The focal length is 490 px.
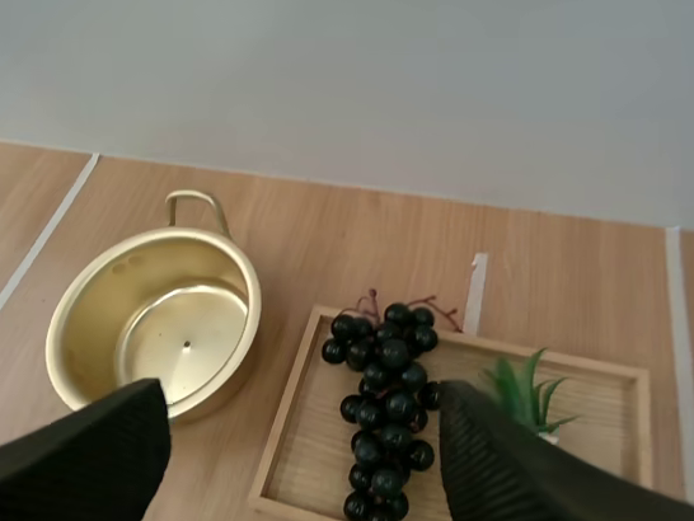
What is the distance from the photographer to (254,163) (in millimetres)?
519

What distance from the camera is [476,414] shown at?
9.3 cm

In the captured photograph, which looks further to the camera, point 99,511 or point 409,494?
point 409,494

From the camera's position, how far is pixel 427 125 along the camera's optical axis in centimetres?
41.1

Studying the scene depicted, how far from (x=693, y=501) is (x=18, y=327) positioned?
573mm

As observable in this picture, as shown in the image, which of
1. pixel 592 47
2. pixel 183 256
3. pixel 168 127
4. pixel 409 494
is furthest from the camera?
pixel 168 127

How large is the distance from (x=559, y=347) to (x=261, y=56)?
1.100 feet

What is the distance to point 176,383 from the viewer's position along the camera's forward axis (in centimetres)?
41.6

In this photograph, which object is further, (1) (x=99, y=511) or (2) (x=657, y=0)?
(2) (x=657, y=0)

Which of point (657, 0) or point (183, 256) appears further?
point (183, 256)

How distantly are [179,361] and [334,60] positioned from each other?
280 millimetres

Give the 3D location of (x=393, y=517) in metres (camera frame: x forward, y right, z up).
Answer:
(0.308, 0.030, -0.163)

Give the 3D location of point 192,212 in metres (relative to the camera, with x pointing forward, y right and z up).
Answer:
(0.517, -0.160, 0.050)

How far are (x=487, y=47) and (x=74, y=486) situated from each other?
1.135 feet

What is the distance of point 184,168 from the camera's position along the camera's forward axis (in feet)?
1.815

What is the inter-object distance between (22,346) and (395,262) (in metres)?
0.353

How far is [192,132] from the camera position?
0.502m

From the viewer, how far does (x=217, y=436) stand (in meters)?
0.390

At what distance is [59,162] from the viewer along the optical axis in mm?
584

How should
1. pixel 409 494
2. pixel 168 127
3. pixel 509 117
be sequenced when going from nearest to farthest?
1. pixel 409 494
2. pixel 509 117
3. pixel 168 127

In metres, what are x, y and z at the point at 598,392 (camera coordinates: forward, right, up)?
(0.362, 0.189, -0.099)

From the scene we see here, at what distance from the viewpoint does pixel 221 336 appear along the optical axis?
433 millimetres

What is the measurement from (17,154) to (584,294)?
64.9 cm
